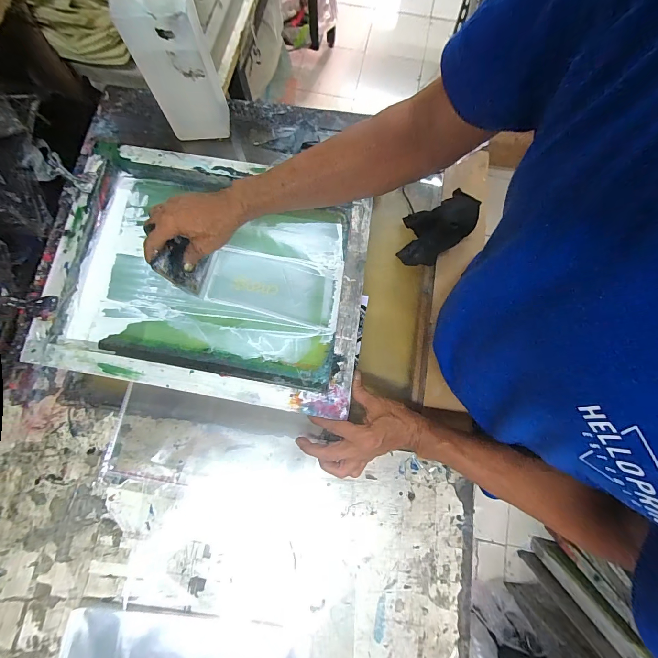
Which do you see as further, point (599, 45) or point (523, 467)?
point (523, 467)

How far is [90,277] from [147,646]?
514 millimetres

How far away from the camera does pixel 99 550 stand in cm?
43.2

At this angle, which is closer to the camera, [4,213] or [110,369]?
[110,369]

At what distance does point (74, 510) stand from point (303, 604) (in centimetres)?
33.6

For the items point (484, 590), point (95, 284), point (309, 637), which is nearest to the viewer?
point (309, 637)

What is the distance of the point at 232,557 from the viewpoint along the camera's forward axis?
435mm

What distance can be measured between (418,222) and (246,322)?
0.317 meters

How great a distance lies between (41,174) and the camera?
64.6cm

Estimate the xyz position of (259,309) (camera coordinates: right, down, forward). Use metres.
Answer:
(-0.107, -0.030, 0.496)

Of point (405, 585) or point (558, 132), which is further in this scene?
point (405, 585)

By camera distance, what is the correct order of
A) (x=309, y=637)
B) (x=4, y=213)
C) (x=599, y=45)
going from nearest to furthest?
(x=599, y=45) → (x=309, y=637) → (x=4, y=213)

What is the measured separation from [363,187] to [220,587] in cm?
54.6

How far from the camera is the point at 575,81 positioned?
18.5 centimetres

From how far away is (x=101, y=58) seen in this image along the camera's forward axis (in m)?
0.596

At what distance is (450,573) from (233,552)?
0.296 meters

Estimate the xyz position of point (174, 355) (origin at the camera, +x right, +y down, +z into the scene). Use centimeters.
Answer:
(-23.3, 3.9, 48.3)

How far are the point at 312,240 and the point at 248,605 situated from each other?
51.8 centimetres

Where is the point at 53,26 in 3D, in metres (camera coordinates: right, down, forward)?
(-0.477, -0.524, 0.556)

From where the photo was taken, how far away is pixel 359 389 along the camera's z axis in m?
0.447

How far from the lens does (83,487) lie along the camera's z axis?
1.472 ft

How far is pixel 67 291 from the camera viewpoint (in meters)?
0.472

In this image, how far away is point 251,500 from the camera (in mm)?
453
